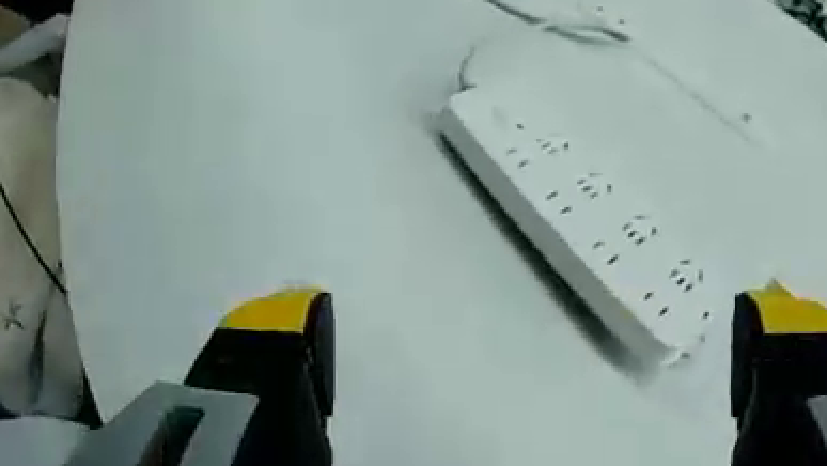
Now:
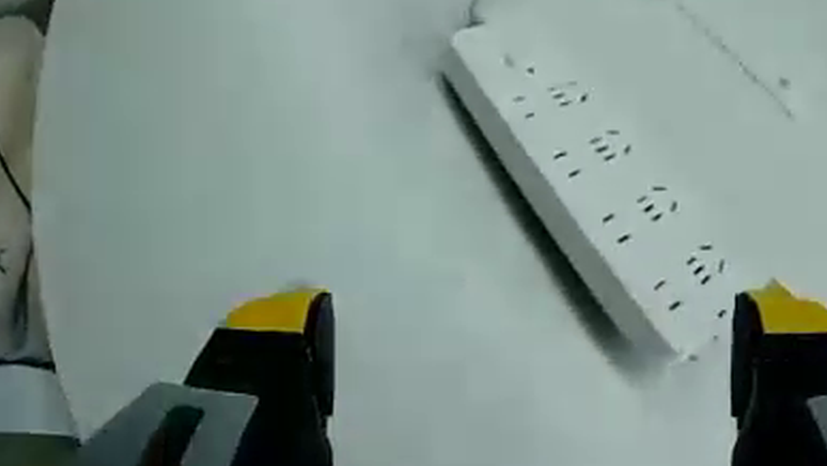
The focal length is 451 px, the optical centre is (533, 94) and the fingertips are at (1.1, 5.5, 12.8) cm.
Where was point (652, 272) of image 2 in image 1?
[640, 285]
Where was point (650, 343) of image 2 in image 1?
[645, 344]
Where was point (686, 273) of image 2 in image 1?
[670, 285]
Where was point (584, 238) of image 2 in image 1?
[578, 262]
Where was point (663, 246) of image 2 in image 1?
[648, 264]
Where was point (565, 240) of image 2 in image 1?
[560, 265]
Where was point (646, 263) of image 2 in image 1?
[634, 279]
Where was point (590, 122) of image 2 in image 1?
[575, 167]
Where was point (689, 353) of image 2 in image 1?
[681, 351]
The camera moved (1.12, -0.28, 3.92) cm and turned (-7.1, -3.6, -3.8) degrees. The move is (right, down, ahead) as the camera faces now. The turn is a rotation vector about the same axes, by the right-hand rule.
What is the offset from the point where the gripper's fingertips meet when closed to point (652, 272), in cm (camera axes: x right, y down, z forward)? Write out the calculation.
Match in image 1: (640, 285)
Lens distortion: too large to triangulate
Depth ≈ 19.6 cm
Right of the camera ≈ 5.6 cm
Down from the camera ≈ 8.4 cm
From the fingertips = (right, down, depth) − fingertips = (5.6, 8.4, 19.6) − (1.1, 5.5, 12.8) = (4.5, 2.9, 6.8) cm
If I closed now, would that point be between the fingertips? no
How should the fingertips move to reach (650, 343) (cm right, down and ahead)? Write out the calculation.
Match in image 1: (645, 344)
Lens distortion: too large to triangulate
Depth ≈ 18.0 cm
Right of the camera ≈ 5.4 cm
Down from the camera ≈ 11.5 cm
From the fingertips = (right, down, depth) − fingertips = (5.4, 11.5, 18.0) − (1.1, 5.5, 12.8) = (4.3, 6.0, 5.2) cm
If I closed now, would that point be between the fingertips? no
